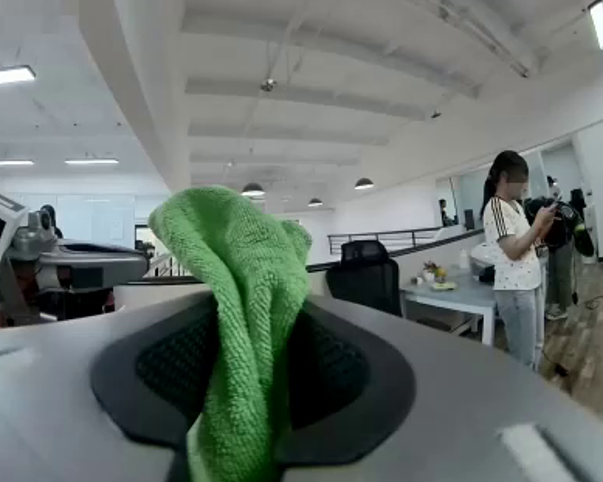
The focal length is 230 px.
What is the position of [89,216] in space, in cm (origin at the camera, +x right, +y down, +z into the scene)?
(-490.6, -30.6, 413.9)

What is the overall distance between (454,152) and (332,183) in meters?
4.062

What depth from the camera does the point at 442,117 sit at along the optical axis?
185.50 inches

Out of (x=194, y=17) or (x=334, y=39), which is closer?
(x=194, y=17)

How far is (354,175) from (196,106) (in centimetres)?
523.1

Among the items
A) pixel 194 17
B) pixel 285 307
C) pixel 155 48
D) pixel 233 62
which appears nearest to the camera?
pixel 285 307

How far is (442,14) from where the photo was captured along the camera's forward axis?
170.7 cm

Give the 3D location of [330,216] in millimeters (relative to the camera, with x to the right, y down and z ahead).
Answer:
(1040, -847, 8248)

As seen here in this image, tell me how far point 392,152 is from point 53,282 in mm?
6874

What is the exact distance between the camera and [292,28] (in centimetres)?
202.1

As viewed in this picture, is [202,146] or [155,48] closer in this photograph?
[155,48]

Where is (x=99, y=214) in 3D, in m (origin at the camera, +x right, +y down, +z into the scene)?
(-4.677, -0.373, 4.275)

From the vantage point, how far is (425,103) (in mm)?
4464

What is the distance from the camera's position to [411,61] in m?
2.960

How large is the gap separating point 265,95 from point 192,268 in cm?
416.9

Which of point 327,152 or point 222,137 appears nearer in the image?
point 222,137

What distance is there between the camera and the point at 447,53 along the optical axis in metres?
2.716

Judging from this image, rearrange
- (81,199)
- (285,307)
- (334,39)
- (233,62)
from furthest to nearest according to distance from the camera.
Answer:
(81,199) → (233,62) → (334,39) → (285,307)

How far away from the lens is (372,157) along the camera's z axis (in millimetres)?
6516

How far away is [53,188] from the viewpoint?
11.932 ft

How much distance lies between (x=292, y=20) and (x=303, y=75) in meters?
1.279

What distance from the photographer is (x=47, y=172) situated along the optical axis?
3.496 metres

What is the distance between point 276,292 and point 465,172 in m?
6.160
